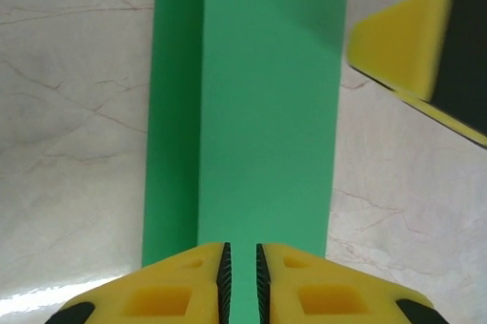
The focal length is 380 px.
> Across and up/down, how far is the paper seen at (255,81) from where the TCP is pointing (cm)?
0.6 right, then 1.6 up
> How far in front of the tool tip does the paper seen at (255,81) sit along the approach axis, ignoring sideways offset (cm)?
8.6
